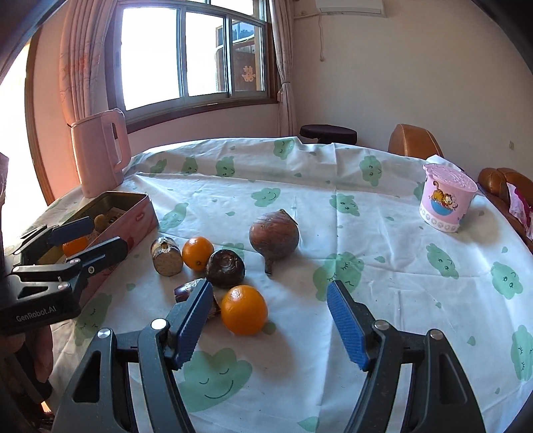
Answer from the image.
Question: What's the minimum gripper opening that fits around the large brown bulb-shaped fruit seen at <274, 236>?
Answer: Around 4.6 cm

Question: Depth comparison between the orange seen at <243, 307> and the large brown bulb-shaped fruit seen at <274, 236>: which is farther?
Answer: The large brown bulb-shaped fruit

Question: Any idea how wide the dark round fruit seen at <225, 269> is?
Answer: Around 3.6 cm

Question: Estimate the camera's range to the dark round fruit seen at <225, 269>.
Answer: Around 17.6 cm

